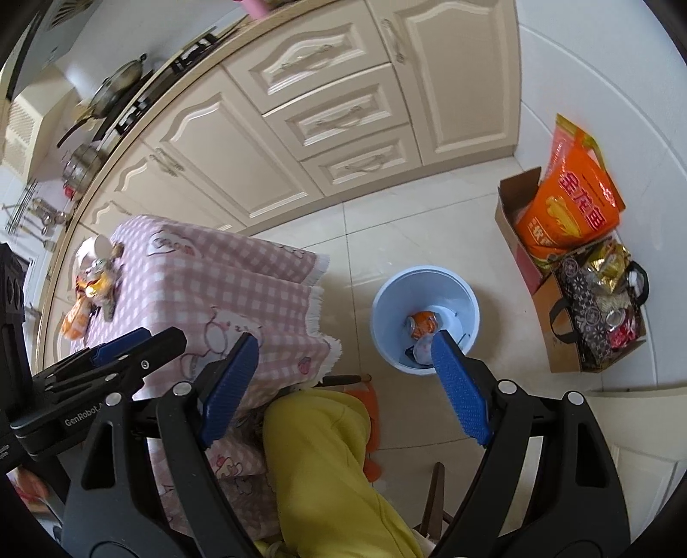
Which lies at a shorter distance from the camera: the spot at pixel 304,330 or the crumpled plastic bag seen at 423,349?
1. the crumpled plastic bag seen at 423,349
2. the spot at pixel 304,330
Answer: 2
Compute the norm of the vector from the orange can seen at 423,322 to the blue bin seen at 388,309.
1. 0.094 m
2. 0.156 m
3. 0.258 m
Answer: 2
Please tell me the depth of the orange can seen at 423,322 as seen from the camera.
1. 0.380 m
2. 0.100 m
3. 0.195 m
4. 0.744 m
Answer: 4
